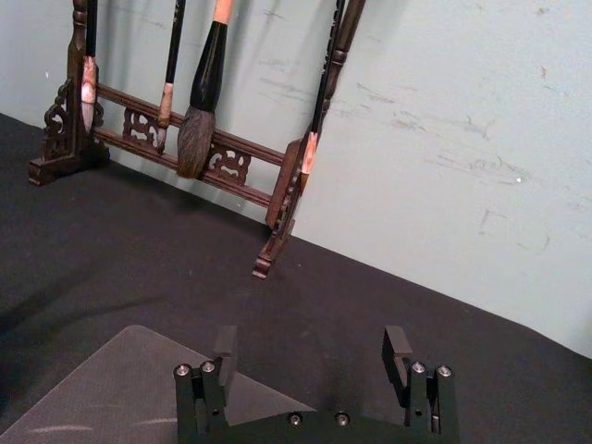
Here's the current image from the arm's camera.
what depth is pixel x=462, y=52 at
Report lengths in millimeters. Approximately 314 millimeters
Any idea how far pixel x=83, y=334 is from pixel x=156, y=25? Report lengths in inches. Approximately 12.7 inches
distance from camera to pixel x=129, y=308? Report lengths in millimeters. Approximately 268 millimeters
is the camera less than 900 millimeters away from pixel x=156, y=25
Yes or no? Yes
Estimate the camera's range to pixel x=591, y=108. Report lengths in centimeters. Approximately 30.3 centimeters
